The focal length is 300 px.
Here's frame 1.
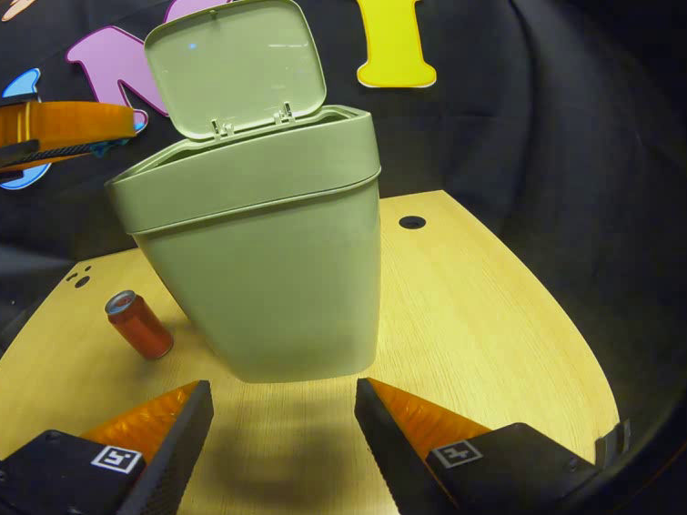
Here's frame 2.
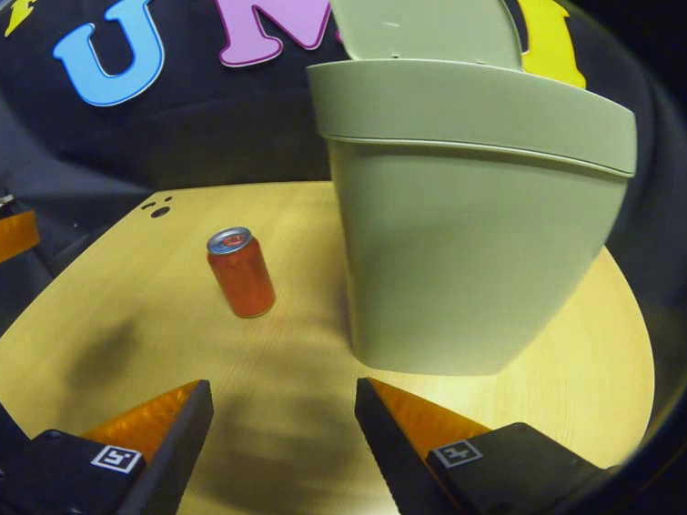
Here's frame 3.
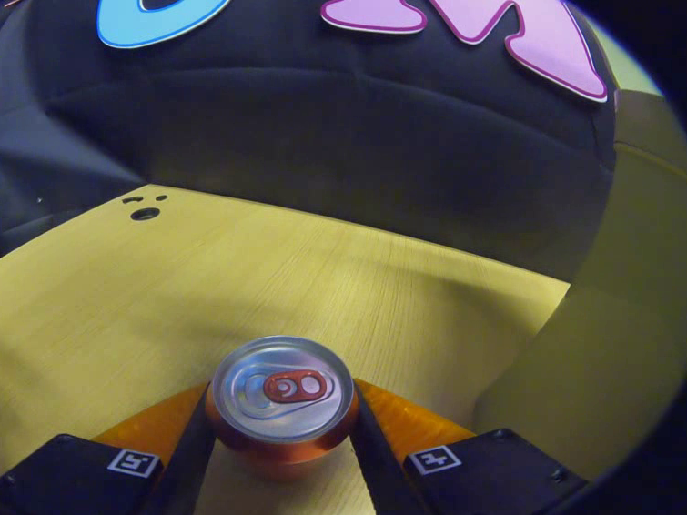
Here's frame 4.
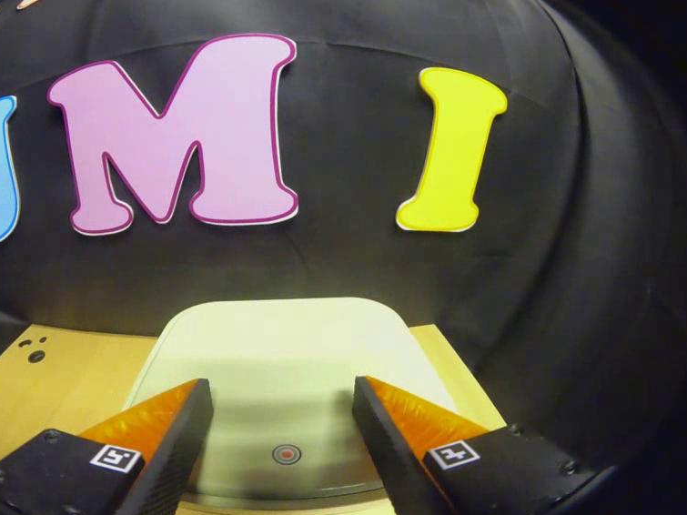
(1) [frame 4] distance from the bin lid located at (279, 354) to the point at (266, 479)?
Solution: 10.9 cm
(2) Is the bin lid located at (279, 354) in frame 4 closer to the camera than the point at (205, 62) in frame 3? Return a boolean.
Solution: true
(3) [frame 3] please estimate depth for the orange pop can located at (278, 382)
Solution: 9.6 cm
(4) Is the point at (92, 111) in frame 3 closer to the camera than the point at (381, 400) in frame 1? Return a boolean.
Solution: false
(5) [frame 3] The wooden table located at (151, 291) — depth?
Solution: 26.1 cm
